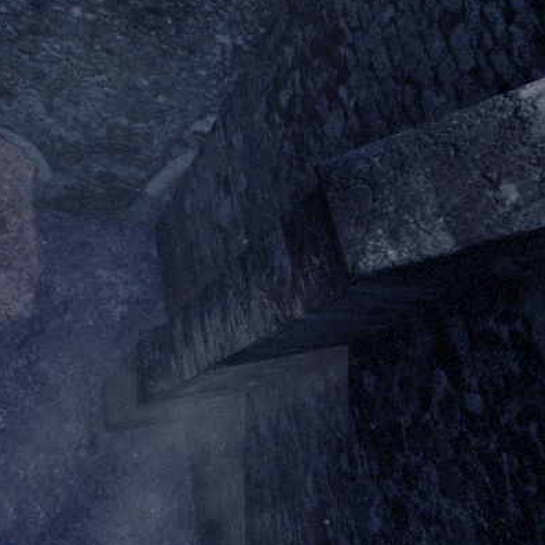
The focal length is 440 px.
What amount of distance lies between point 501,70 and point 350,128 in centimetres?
118

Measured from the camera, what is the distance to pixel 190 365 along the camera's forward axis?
354 centimetres

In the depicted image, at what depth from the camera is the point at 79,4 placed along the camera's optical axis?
4.21 m

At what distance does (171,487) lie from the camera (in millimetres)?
5634

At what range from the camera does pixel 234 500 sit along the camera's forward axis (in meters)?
4.84

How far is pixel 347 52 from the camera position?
3.81 m

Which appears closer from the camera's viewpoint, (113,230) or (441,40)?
(441,40)

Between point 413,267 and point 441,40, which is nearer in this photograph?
point 413,267

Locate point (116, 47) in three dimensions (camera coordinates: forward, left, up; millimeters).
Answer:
(4631, 1605, 2248)

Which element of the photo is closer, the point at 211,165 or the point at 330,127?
the point at 330,127

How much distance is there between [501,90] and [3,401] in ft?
18.9

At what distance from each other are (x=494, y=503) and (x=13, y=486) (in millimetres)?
4973

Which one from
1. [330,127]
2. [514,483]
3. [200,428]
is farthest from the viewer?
[200,428]

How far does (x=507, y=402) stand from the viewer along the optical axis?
2519 mm

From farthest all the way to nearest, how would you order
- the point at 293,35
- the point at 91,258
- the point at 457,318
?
the point at 91,258 → the point at 293,35 → the point at 457,318

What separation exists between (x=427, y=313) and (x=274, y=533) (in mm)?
2814

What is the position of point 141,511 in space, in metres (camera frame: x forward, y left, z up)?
(5.29, 1.71, -3.11)

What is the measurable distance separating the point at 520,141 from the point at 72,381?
5523mm

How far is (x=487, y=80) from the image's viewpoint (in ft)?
9.21

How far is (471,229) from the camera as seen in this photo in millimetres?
2051

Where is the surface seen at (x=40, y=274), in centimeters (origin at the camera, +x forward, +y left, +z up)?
(604, 331, -5)

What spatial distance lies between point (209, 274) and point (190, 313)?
2.05 m

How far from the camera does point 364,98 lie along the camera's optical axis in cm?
362
